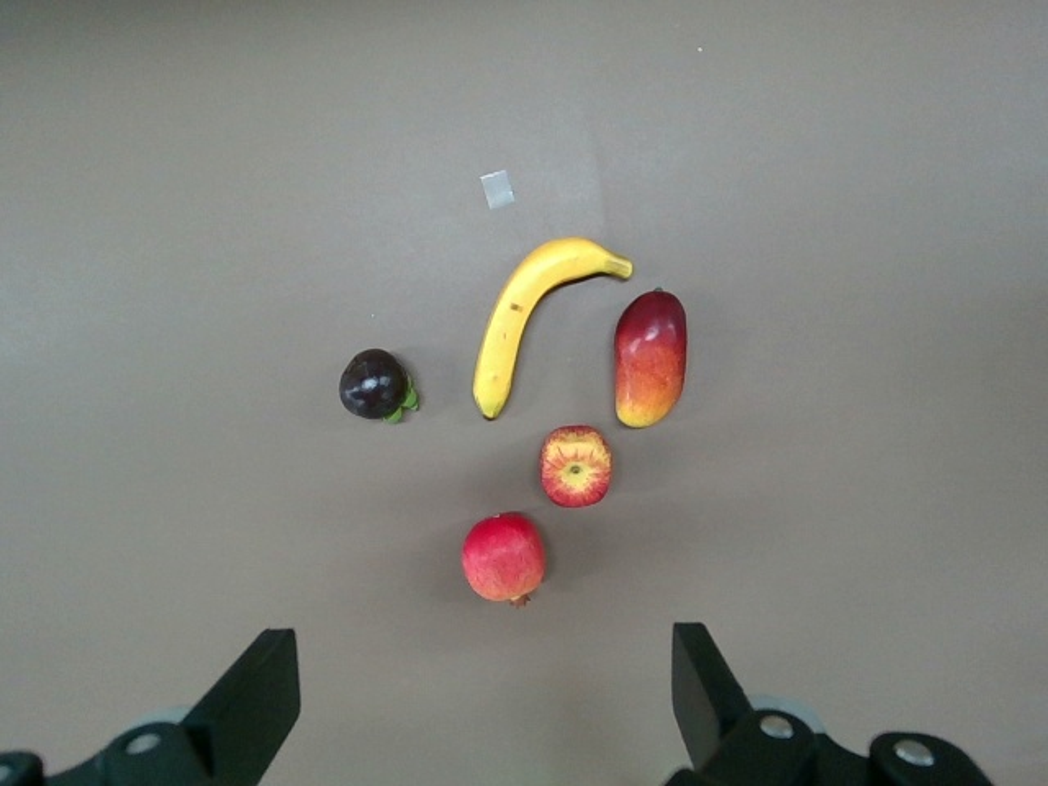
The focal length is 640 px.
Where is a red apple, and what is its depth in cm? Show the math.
Position in the image: (577, 454)
Endpoints: (576, 426), (576, 506)
Size in pixels = 506 − 426 = 80 px
Actual size ≈ 7.1 cm
Depth = focal length × actual size / size in pixels = 640 × 7.1 / 80 = 56.8 cm
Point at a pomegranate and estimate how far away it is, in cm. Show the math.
Position in the image: (503, 555)
Endpoints: (503, 513), (503, 600)
Size in pixels = 600 − 513 = 87 px
Actual size ≈ 7.6 cm
Depth = focal length × actual size / size in pixels = 640 × 7.6 / 87 = 55.9 cm
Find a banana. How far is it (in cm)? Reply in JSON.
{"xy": [562, 261], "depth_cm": 54.8}
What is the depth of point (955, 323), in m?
0.585
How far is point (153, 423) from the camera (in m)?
0.610
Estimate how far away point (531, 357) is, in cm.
59.7
